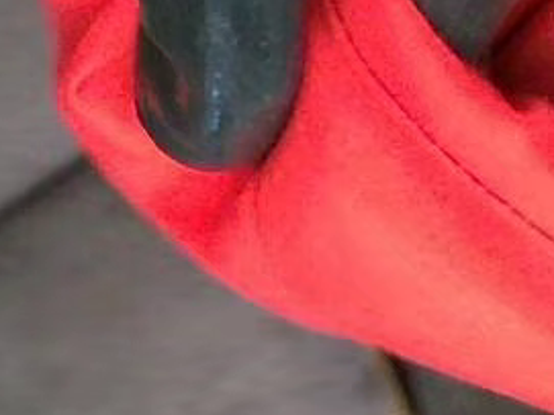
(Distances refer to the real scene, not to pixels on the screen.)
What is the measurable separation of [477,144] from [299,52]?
17 millimetres

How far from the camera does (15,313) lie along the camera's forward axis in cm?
44.1

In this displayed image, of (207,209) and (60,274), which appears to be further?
(60,274)

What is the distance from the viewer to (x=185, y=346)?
43.7cm

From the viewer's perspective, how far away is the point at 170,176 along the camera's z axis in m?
0.097

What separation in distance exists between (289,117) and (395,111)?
11 millimetres

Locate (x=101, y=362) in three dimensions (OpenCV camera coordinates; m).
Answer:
(-0.094, 0.083, 0.437)

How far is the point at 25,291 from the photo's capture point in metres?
0.441

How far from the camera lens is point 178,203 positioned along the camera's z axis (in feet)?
0.331

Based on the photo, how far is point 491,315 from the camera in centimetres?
7.8

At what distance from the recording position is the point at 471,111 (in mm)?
68

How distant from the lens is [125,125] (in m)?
0.093

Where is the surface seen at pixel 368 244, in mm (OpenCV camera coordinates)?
(9, 4, 77)

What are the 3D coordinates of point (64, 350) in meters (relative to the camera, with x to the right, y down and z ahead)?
(-0.114, 0.076, 0.437)

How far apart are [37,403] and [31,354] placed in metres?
0.028

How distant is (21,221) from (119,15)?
1.267ft

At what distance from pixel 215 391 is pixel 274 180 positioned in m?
0.383

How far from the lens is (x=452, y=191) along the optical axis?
7.1cm
